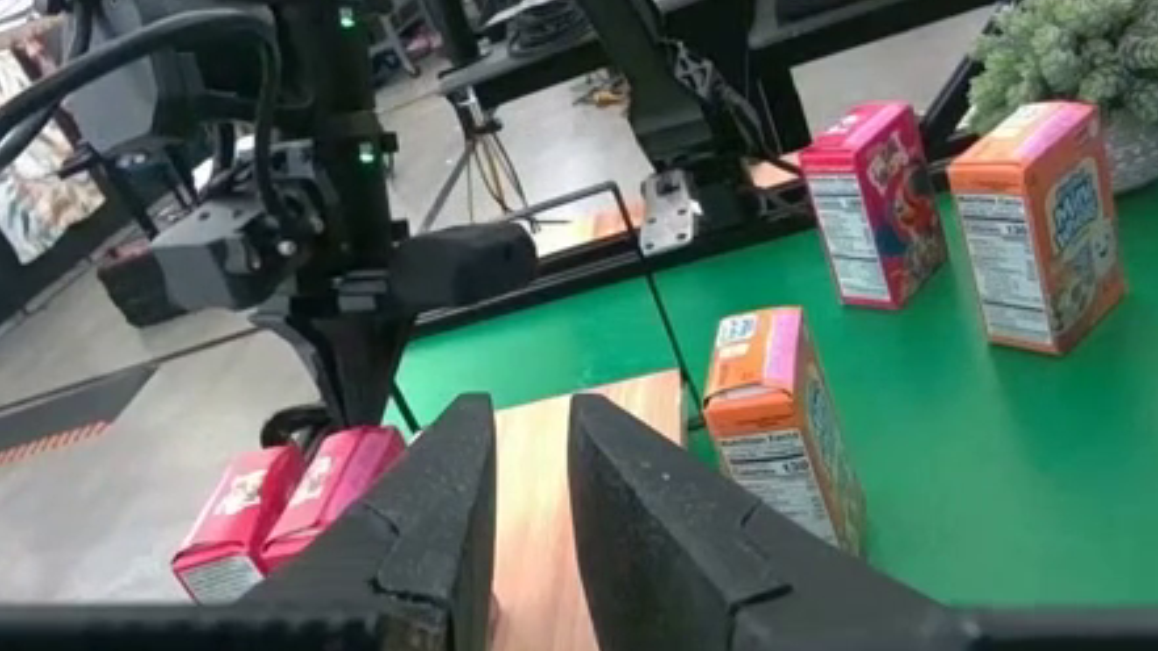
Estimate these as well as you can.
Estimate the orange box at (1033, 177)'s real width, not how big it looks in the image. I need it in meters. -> 0.083 meters
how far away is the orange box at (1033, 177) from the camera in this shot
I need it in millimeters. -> 437 millimeters
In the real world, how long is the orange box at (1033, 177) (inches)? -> 5.4 inches
